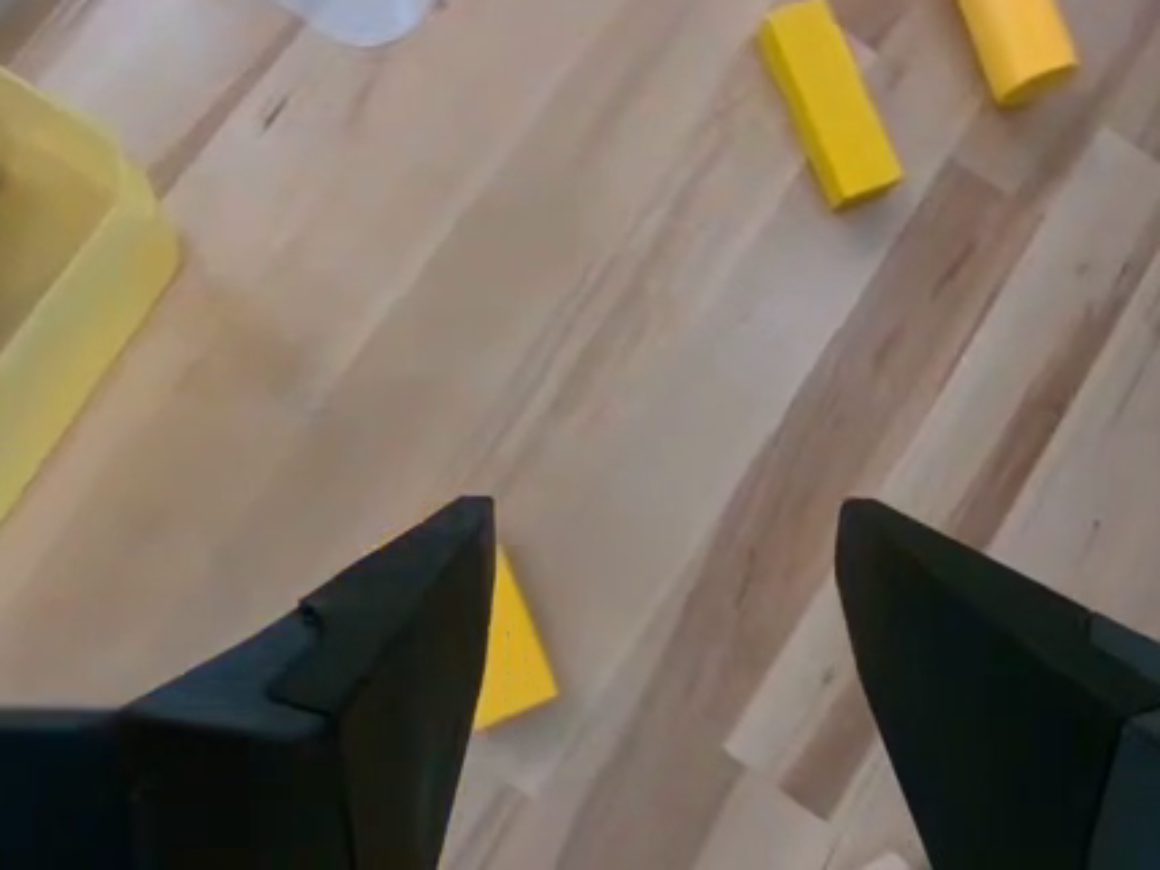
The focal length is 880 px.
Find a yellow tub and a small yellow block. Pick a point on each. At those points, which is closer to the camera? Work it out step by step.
Yellow tub: at (74, 296), depth: about 24.4 cm
Small yellow block: at (803, 44), depth: about 31.8 cm
Comparison: 24.4 < 31.8
Closer: yellow tub
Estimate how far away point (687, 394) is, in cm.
31.2
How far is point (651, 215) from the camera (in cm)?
32.0
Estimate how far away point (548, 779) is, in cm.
29.0
